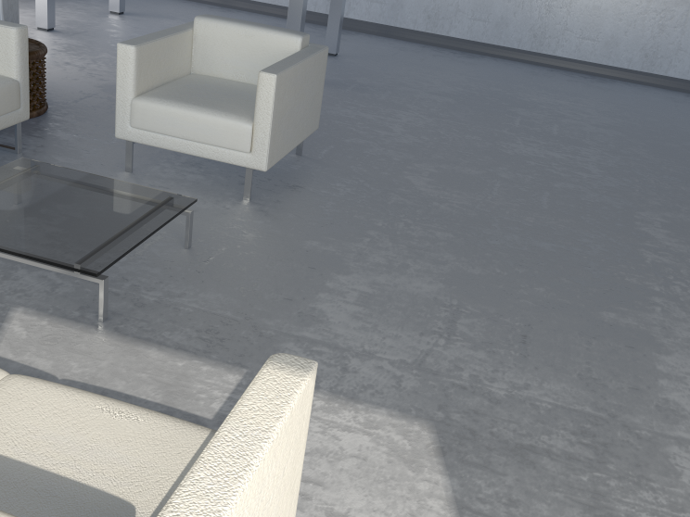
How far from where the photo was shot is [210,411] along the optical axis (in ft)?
7.50

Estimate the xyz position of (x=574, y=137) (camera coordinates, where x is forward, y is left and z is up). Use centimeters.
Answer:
(548, -153, 81)

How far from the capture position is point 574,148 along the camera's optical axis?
5.24m

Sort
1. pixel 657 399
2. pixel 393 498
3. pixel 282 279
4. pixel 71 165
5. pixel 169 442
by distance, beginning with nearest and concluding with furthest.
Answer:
pixel 169 442 → pixel 393 498 → pixel 657 399 → pixel 282 279 → pixel 71 165

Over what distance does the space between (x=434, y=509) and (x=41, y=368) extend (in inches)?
46.3

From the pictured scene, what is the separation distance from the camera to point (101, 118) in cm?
449

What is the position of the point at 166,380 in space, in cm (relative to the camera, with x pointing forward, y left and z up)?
(239, 52, -35)

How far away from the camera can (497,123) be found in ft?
18.2

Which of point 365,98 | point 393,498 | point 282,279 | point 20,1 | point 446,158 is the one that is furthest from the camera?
point 20,1

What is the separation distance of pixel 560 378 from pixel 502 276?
725 mm

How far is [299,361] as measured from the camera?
1493 mm

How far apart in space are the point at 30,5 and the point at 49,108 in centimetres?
306

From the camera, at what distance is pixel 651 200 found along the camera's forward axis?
450 centimetres

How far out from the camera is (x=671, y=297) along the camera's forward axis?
339 cm

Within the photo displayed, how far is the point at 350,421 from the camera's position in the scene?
7.67ft

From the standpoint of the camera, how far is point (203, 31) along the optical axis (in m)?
4.06

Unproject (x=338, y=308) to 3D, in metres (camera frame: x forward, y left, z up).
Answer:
(2.92, 0.02, -0.18)

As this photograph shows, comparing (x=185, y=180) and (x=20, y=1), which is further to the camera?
(x=20, y=1)

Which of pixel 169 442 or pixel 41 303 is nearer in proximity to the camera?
pixel 169 442

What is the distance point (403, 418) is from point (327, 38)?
493 centimetres

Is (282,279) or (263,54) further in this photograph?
(263,54)

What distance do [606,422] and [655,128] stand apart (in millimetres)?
4081

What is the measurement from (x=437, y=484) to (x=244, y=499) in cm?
105
